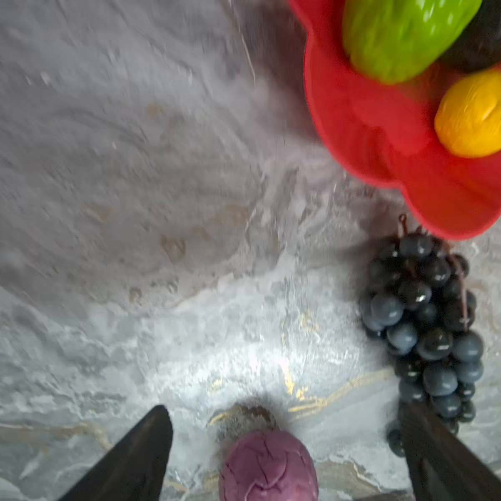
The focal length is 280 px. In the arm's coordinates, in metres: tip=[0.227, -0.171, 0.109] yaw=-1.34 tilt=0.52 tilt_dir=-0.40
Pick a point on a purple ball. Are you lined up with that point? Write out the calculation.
Purple ball: pixel (268, 466)
Going straight down, the gripper lands at: (237, 332)
Gap right in the picture ~ 0.012 m
Gap up in the picture ~ -0.064 m
Picture right, in the arm's axes = (cos(yaw), sin(yaw)) = (cos(-1.34), sin(-1.34)) = (0.229, -0.973)
Picture up, in the arm's axes = (-sin(yaw), cos(yaw)) = (0.973, 0.229)
Move = gap right * picture right + gap up * picture up = 0.012 * (0.229, -0.973) + (-0.064) * (0.973, 0.229) = (-0.060, -0.026) m
New position = tip + move = (0.227, -0.171) + (-0.060, -0.026) = (0.167, -0.197) m
Length of the move = sqrt((-0.060)**2 + (-0.026)**2) = 0.065 m
Lined up (within 0.02 m)? 0.065 >= 0.02, so no
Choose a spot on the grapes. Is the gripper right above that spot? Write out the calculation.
Grapes: pixel (426, 325)
Going straight down, the gripper lands at: (237, 332)
Gap right in the picture ~ 0.106 m
Gap up in the picture ~ 0.008 m
Picture right, in the arm's axes = (cos(yaw), sin(yaw)) = (cos(-1.34), sin(-1.34)) = (0.229, -0.973)
Picture up, in the arm's axes = (-sin(yaw), cos(yaw)) = (0.973, 0.229)
Move = gap right * picture right + gap up * picture up = 0.106 * (0.229, -0.973) + 0.008 * (0.973, 0.229) = (0.032, -0.101) m
New position = tip + move = (0.227, -0.171) + (0.032, -0.101) = (0.259, -0.272) m
Length of the move = sqrt(0.032**2 + (-0.101)**2) = 0.106 m
Lined up (within 0.02 m)? 0.106 >= 0.02, so no
